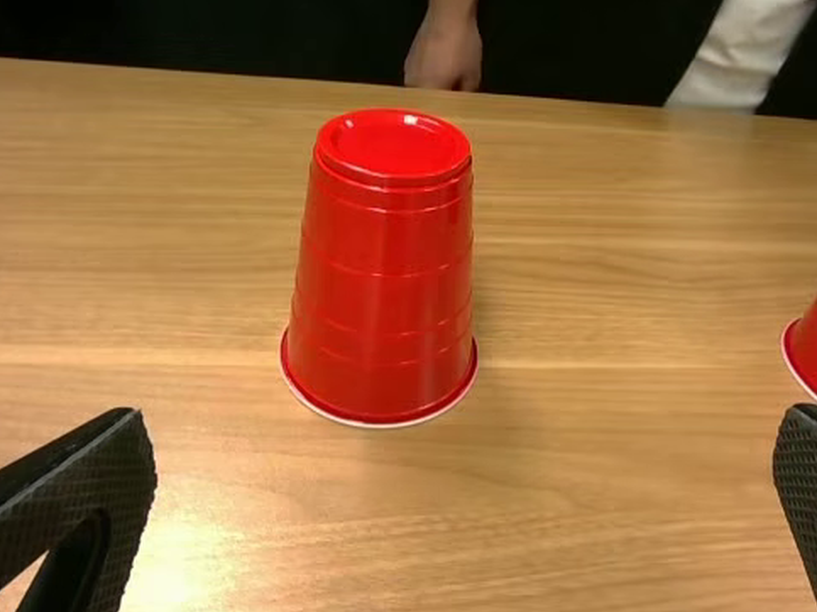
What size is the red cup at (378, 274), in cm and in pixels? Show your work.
Physical size: about 13.3 cm
Edge pixels: (378, 110), (378, 425)
Apparent size = 425 - 110 = 315 px
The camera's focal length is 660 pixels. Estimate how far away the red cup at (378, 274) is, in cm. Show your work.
Depth = focal length * physical size / apparent size = 660 * 13.3 / 315 = 27.9 cm
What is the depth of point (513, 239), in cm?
41.9
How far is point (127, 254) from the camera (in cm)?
36.0
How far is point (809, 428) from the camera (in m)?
0.07
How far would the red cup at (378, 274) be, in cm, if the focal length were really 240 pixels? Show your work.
Depth = focal length * physical size / apparent size = 240 * 13.3 / 315 = 10.1 cm
